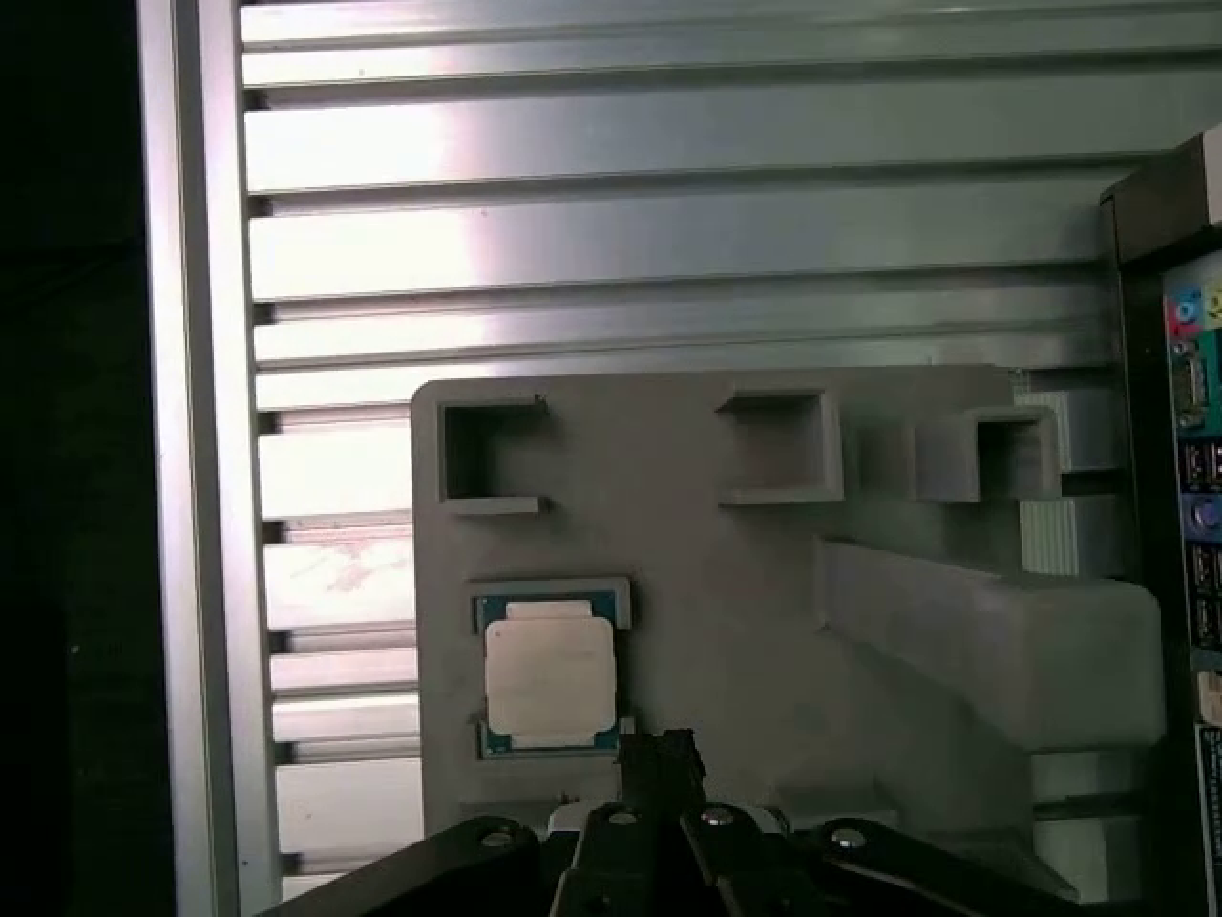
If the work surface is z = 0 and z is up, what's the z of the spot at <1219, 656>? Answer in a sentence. It's 23 millimetres up.
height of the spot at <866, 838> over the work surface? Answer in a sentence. Its height is 163 millimetres.
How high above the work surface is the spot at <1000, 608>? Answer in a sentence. Its height is 135 millimetres.
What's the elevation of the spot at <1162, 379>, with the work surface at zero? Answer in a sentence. Its height is 16 millimetres.
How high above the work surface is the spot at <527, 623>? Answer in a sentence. It's 16 millimetres up.
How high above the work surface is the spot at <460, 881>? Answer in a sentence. It's 172 millimetres up.
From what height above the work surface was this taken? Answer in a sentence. The camera is at 272 millimetres.
